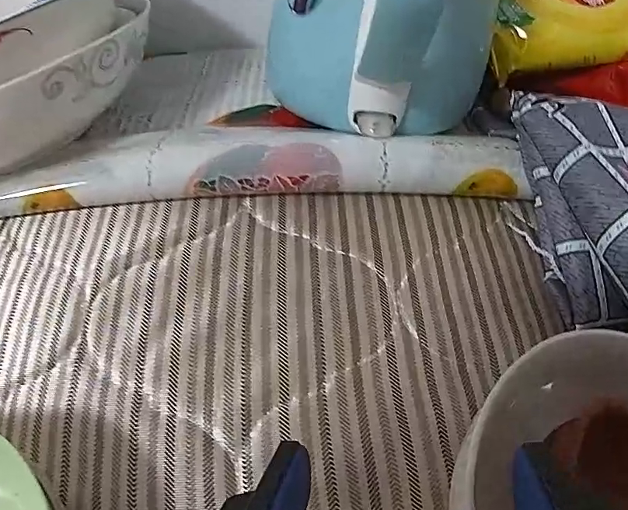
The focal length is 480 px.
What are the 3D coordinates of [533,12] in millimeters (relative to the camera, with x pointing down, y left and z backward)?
(-183, -146, -289)

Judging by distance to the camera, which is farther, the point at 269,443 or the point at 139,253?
the point at 139,253

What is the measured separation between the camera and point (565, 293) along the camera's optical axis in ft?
0.721

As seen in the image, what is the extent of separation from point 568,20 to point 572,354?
263 millimetres

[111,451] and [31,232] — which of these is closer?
[111,451]

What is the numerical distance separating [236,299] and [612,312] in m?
0.183

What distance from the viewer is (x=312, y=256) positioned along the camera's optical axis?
0.768ft

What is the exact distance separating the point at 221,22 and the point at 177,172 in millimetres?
202

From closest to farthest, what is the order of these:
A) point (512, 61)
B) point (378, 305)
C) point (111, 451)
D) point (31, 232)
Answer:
point (111, 451)
point (378, 305)
point (31, 232)
point (512, 61)

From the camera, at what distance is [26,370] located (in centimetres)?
18.9

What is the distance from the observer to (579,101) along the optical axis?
0.772ft

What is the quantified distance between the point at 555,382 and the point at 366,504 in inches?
3.28

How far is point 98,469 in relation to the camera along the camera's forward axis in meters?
0.164

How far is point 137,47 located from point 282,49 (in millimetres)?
90

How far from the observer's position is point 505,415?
0.130 metres

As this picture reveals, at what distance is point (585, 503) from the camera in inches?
2.81

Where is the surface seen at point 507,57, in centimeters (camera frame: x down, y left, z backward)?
(-14.2, -12.6, -29.4)

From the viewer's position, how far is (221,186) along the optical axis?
0.796 ft

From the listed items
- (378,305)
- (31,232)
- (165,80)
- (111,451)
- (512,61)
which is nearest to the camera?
(111,451)

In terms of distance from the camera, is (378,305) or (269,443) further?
(378,305)

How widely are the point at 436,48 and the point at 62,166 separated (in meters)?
0.213

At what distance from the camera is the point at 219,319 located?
0.210 meters

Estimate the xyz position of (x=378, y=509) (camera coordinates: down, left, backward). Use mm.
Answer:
(94, -21, -159)
